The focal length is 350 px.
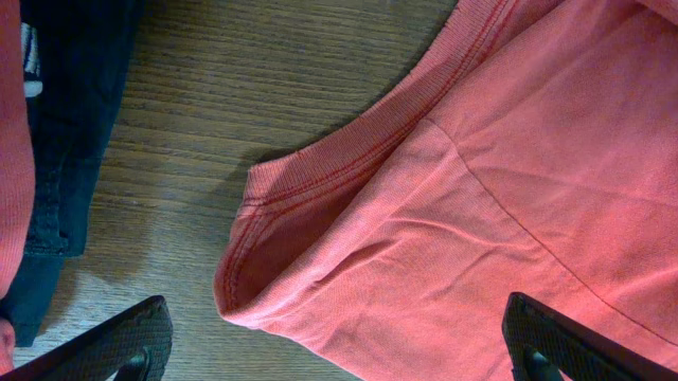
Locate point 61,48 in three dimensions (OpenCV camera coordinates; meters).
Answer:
(-0.088, -0.046, 0.109)

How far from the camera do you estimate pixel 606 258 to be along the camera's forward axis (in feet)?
0.590

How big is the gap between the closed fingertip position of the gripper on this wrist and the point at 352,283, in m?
0.073

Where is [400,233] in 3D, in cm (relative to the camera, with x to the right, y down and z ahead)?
(2.9, 2.0, 16.4)

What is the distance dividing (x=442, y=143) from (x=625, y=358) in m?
0.109

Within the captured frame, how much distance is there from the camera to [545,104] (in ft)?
0.522

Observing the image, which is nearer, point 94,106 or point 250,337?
point 94,106

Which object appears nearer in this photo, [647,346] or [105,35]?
[105,35]

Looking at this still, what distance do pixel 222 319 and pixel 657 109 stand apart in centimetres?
23.3

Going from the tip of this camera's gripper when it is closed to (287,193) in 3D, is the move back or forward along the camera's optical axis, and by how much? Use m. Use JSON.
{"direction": "forward", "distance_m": 0.059}

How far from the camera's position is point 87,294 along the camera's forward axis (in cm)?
15.5

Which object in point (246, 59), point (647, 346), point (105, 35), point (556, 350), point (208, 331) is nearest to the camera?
point (556, 350)

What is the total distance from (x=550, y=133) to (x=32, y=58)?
20.1 centimetres

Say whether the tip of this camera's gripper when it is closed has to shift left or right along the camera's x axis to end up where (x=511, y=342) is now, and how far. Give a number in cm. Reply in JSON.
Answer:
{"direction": "right", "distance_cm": 4.7}

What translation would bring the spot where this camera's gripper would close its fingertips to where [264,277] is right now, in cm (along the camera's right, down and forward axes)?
(-3.4, 0.7, 6.5)

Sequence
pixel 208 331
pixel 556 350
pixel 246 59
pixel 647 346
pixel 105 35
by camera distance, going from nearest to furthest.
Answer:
pixel 556 350 < pixel 105 35 < pixel 246 59 < pixel 208 331 < pixel 647 346

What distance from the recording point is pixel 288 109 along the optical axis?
5.85 inches

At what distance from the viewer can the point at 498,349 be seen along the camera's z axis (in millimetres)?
183

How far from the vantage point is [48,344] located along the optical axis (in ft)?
0.517

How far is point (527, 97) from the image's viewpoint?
158 millimetres

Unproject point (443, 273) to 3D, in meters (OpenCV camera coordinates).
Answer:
(0.052, 0.041, 0.171)

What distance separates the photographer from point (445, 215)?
16.5 centimetres

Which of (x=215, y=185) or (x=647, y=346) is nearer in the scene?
(x=215, y=185)

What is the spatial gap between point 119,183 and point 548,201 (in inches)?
7.87

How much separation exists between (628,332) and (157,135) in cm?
26.5

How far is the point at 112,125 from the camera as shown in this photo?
136 millimetres

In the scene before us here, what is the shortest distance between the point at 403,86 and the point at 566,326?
111mm
